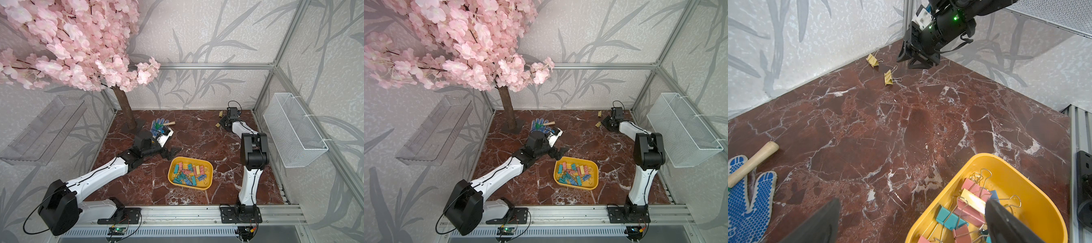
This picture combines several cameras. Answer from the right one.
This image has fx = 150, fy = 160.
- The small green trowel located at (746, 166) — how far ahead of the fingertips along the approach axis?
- It's 0.148 metres.
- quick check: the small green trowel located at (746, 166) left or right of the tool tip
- That's left.
